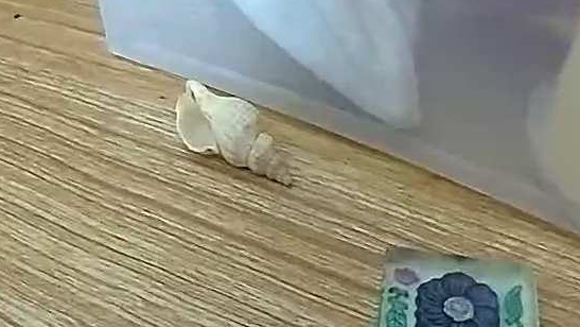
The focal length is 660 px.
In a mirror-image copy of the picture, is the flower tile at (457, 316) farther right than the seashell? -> No
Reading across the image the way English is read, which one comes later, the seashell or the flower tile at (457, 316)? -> The flower tile
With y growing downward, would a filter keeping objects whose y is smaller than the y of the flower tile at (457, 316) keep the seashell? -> Yes
